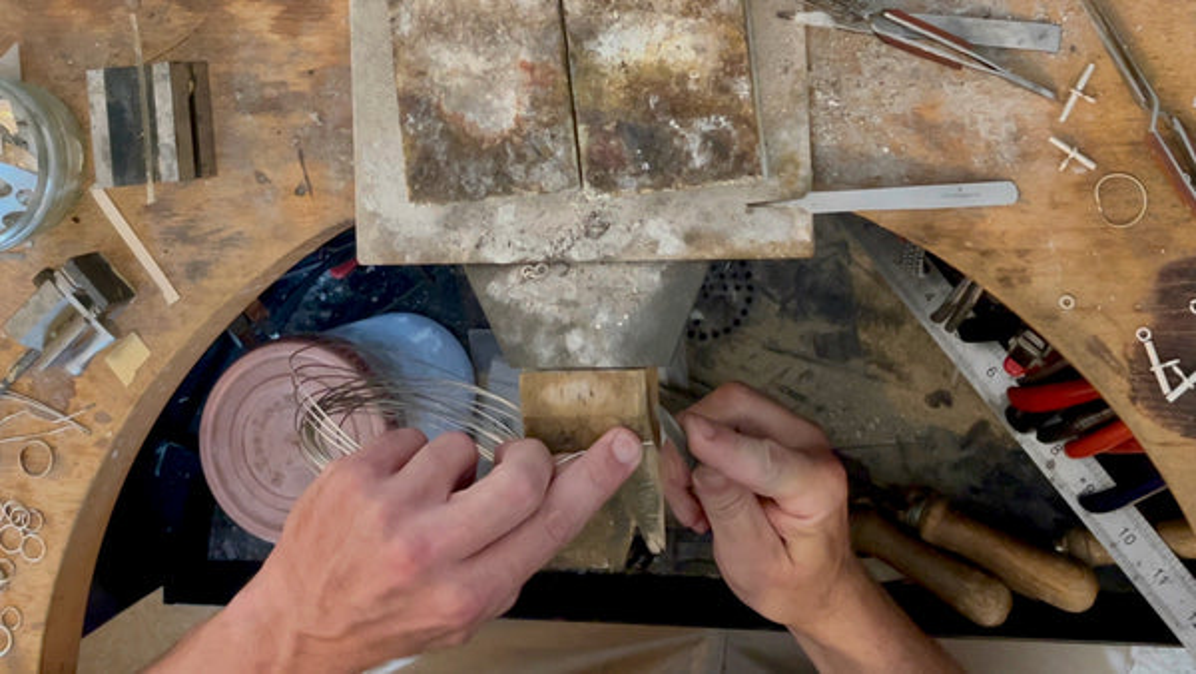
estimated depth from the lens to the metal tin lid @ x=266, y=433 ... 64.0 centimetres.
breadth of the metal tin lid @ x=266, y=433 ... 9.6 centimetres.
